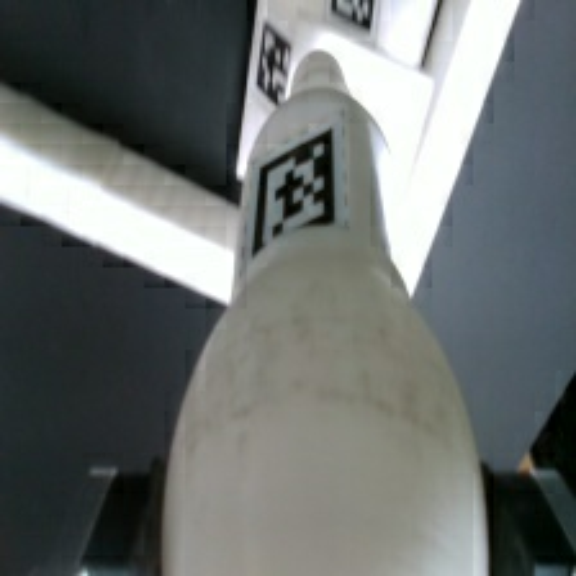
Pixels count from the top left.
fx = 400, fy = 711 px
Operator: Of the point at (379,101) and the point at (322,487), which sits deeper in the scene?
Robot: point at (379,101)
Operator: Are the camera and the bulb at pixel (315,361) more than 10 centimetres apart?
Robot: No
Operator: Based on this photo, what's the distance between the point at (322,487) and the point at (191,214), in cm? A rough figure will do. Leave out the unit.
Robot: 18
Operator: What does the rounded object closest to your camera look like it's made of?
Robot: Smooth plastic or rubber
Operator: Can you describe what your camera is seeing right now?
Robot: A large off-white, bulb-shaped object with a narrow neck and a black-and-white square marker fills the foreground, with white bars and more markers behind it against a dark grey surface.
